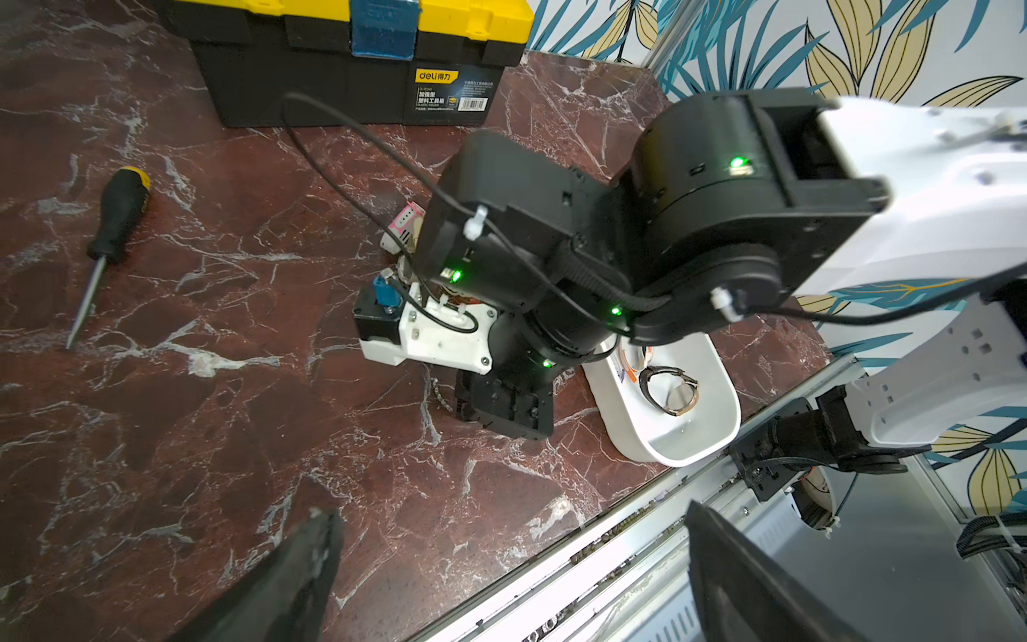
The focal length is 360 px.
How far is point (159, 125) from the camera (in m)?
0.370
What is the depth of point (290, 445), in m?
0.302
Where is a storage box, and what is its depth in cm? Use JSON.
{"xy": [269, 47], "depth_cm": 33.9}
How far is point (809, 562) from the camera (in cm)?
44.4
